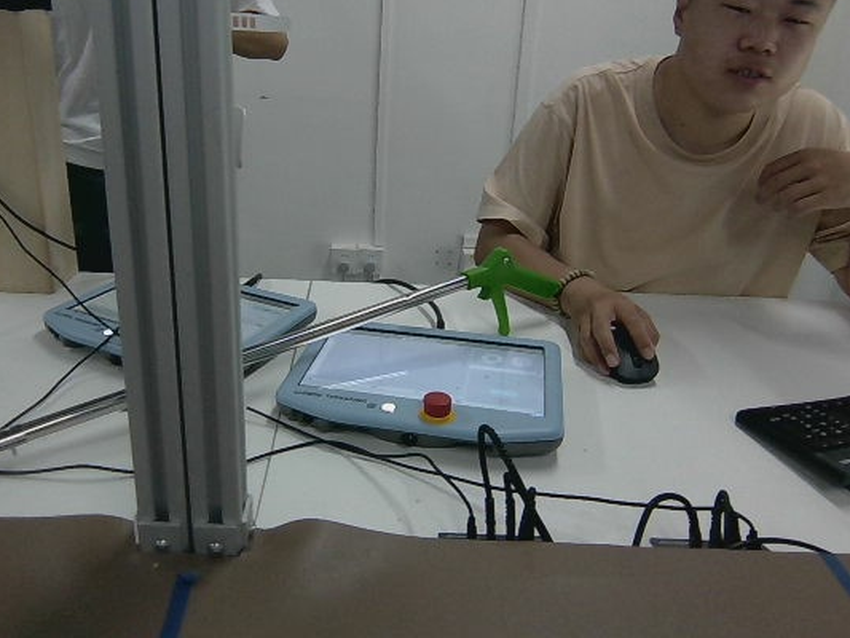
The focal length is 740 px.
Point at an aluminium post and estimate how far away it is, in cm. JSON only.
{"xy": [184, 193], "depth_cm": 37.7}
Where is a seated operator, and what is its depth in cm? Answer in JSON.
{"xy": [718, 208], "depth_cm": 109.3}
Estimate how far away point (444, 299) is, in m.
1.104
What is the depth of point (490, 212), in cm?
119.9
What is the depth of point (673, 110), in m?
1.048
